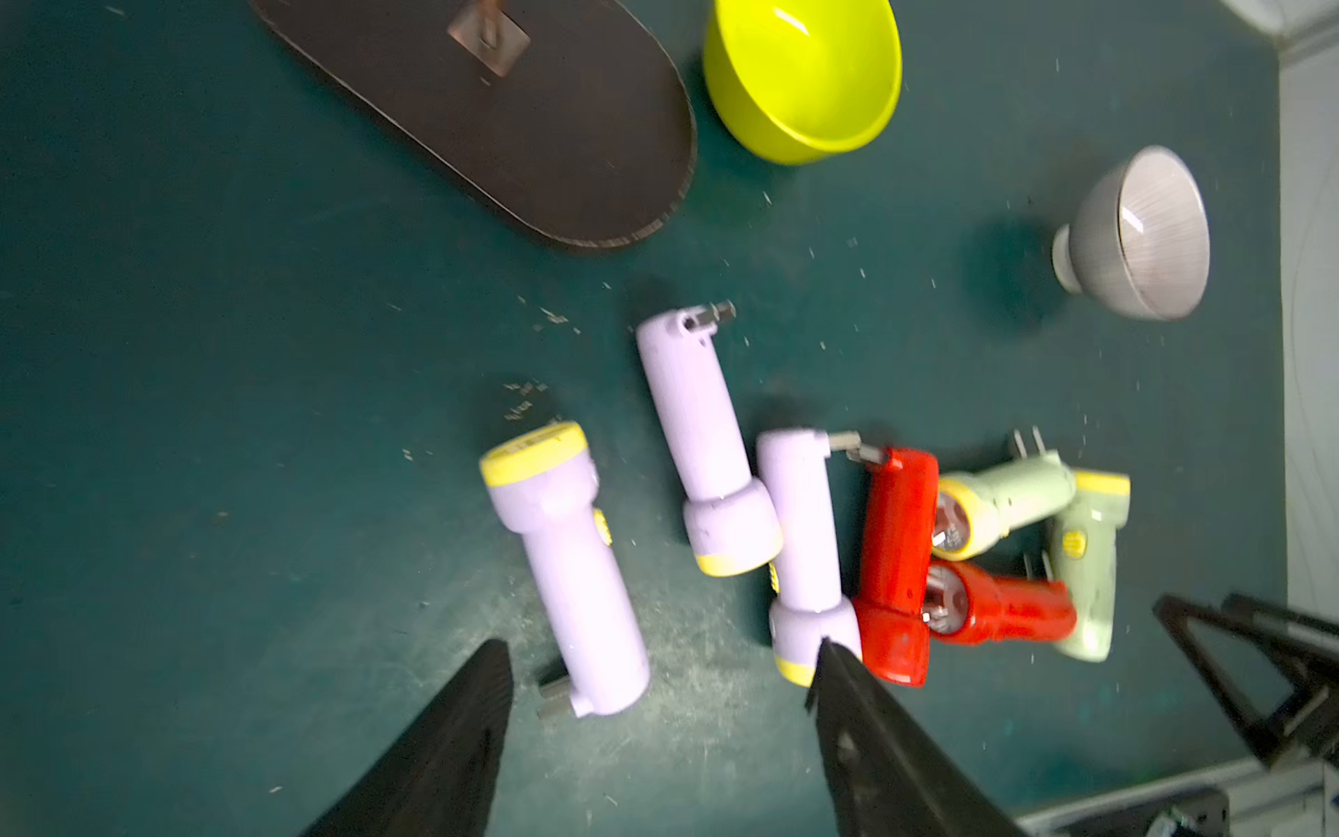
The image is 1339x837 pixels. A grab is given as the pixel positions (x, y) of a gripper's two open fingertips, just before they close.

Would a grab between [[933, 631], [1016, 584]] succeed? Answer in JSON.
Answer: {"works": true}

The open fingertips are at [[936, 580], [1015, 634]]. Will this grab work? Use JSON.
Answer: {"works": true}

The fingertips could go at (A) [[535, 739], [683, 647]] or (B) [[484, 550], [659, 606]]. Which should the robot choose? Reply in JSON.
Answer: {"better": "B", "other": "slips"}

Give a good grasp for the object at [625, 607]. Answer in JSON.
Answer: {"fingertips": [[508, 584], [628, 541]]}

